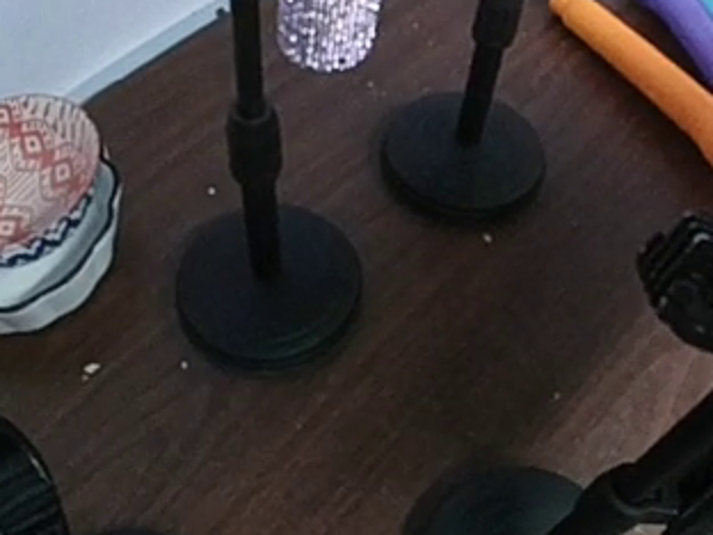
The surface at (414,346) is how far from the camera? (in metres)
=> It's roughly 0.435 metres from the lens.
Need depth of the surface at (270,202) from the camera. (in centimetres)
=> About 37.6 centimetres.
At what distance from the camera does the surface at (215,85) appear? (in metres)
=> 0.549 metres, roughly.
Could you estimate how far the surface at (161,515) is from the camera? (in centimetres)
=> Looks like 37.8 centimetres.
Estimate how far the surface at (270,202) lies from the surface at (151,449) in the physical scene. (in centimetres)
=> I get 14.6 centimetres.
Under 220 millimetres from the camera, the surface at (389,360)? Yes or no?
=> no
